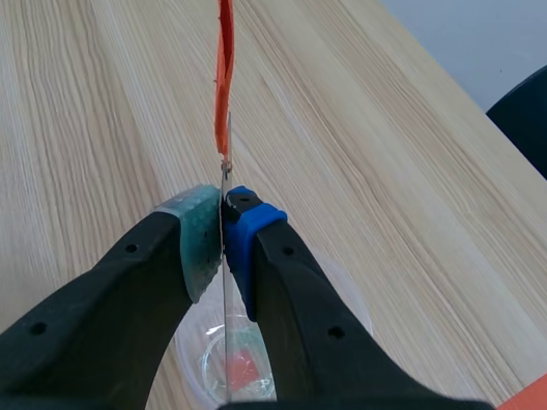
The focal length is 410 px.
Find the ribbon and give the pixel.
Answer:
(221, 39)

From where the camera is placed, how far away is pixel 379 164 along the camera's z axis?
15.33 inches

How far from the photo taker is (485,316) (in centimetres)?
32.6

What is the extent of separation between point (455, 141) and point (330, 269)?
0.761 feet

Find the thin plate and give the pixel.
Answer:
[227,319]

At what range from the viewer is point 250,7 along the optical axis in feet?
1.575

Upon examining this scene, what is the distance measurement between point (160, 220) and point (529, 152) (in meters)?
0.604

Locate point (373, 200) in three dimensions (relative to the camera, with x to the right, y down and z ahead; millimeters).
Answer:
(88, -4, 362)

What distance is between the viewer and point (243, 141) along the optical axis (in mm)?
359

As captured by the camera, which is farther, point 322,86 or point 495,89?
point 495,89

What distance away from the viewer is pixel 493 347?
0.312 meters

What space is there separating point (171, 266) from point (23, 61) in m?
0.343

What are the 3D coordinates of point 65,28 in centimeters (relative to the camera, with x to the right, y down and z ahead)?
(-20.1, -17.1, 37.8)

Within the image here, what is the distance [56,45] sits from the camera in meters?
0.363

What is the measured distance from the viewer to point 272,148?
36.4cm

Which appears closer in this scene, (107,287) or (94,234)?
(107,287)

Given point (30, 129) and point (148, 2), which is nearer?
point (30, 129)

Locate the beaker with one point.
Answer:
(194, 361)

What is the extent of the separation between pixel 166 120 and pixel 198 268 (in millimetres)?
261

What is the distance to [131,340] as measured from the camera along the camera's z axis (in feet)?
0.268
